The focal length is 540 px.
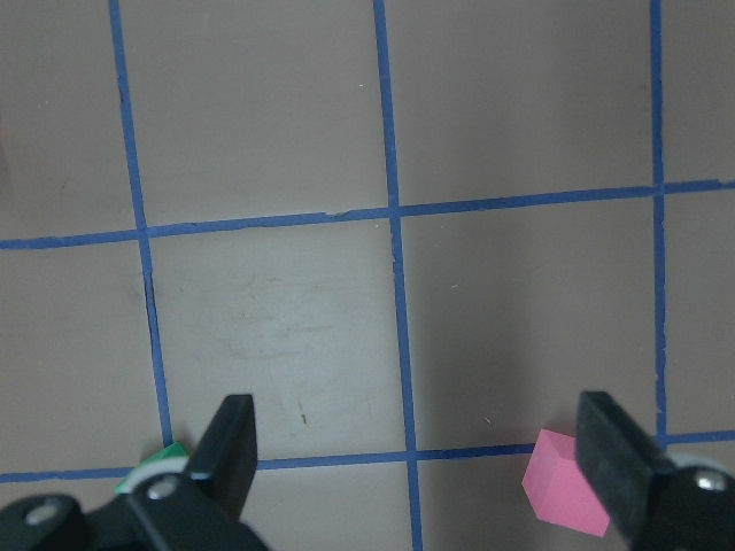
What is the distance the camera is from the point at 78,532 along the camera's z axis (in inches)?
3.70

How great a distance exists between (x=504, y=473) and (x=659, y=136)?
0.343 metres

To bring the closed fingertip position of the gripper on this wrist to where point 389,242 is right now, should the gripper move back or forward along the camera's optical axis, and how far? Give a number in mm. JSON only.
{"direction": "forward", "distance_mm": 336}

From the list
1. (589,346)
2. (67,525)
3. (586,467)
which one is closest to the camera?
(67,525)

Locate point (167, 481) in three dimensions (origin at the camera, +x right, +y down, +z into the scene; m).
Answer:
(-0.039, 0.039, 0.101)

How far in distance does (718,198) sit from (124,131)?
1.774 ft

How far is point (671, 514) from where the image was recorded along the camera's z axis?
8.8 centimetres

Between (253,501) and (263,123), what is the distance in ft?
1.196

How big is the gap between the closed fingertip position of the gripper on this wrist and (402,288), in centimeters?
34.2

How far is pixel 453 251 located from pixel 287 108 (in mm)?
198

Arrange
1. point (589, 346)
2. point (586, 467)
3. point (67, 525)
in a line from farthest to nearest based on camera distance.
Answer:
point (589, 346)
point (586, 467)
point (67, 525)

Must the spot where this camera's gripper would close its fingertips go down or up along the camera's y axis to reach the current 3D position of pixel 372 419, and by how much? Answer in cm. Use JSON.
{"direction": "down", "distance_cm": 10.2}

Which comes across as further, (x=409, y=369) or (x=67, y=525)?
(x=409, y=369)

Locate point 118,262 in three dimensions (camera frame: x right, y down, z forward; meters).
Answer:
(-0.243, -0.011, 0.506)

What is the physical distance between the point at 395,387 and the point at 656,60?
1.229 ft

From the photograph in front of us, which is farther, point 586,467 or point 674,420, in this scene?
point 674,420

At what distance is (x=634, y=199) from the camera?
0.482 meters

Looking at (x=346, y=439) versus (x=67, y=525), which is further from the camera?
(x=346, y=439)

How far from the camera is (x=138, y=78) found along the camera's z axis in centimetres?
48.5

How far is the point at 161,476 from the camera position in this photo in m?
0.102

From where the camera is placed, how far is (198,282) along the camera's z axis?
19.93 inches

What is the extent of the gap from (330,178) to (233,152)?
3.59 inches

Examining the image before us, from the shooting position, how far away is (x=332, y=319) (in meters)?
0.506

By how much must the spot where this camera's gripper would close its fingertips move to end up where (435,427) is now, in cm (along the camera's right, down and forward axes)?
(4.5, 10.9, 35.6)

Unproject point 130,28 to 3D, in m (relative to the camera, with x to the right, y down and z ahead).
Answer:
(-0.221, -0.220, 0.480)

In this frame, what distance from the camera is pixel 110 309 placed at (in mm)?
512

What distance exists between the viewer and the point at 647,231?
0.485 metres
